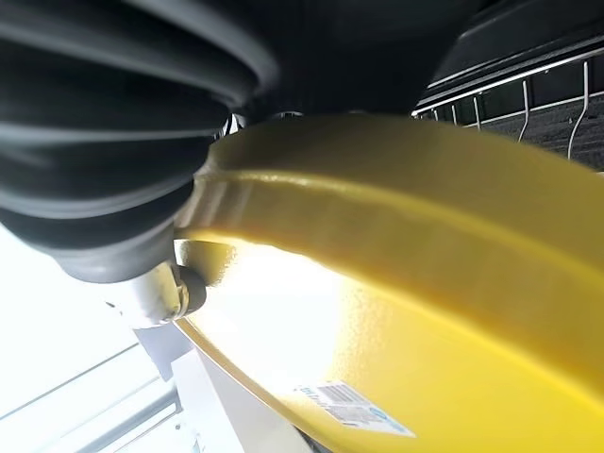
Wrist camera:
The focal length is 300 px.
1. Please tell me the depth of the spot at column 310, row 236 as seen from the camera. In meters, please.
It's about 0.063 m away.
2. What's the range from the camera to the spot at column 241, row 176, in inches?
Close to 2.9 in.
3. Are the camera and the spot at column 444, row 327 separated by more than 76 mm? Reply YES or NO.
NO
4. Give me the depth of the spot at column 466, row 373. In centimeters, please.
8.0 cm from the camera.
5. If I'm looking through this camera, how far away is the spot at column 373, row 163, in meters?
Depth: 0.062 m.
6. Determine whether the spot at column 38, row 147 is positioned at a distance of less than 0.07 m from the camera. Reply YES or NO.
YES
